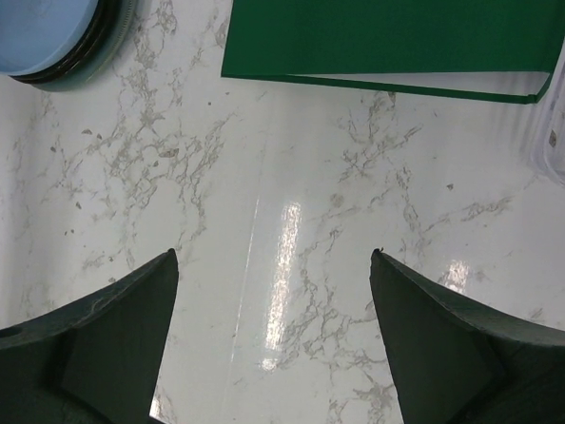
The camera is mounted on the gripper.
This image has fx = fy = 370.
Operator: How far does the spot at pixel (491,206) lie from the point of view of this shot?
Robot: 30.3 cm
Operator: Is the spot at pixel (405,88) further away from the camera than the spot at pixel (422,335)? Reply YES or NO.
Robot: YES
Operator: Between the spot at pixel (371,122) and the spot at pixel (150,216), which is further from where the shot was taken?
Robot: the spot at pixel (150,216)
